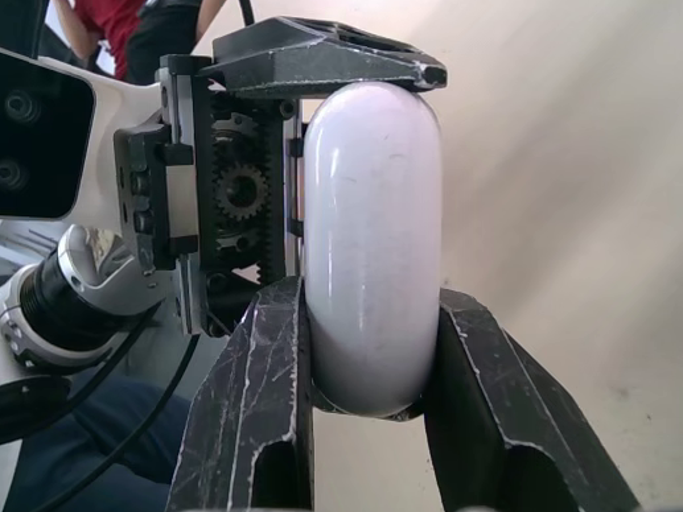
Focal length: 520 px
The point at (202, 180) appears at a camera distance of 13 cm.
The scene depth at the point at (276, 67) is 11 cm.
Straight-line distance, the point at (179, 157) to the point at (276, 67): 4 cm.
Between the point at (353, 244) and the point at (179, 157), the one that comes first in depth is the point at (353, 244).
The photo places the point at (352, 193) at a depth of 7 cm.
